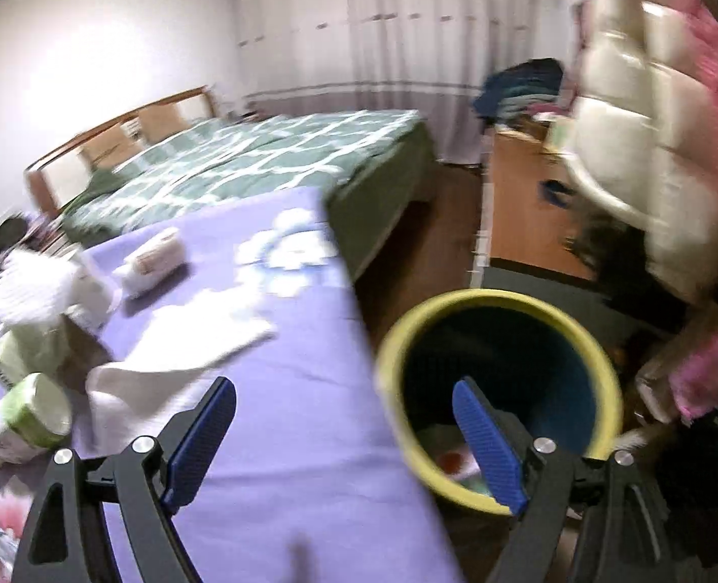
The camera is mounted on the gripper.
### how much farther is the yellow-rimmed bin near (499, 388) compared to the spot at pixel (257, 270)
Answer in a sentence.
Along the optical axis, the yellow-rimmed bin near (499, 388) is offset behind the spot at pixel (257, 270) by 6.5 cm.

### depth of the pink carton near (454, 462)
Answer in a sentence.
The pink carton near (454, 462) is at a depth of 35.8 cm.

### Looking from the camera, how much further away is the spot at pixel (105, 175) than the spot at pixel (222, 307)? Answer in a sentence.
The camera's distance to the spot at pixel (105, 175) is greater than its distance to the spot at pixel (222, 307) by 112.1 cm.

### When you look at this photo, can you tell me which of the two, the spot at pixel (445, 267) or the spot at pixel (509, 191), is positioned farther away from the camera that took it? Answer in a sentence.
Of the pair the spot at pixel (445, 267) and the spot at pixel (509, 191), the one farther out is the spot at pixel (445, 267).

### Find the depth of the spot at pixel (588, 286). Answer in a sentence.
In camera coordinates, the spot at pixel (588, 286) has a depth of 50.9 cm.

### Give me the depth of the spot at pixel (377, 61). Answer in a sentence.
The distance from the camera to the spot at pixel (377, 61) is 226.8 cm.

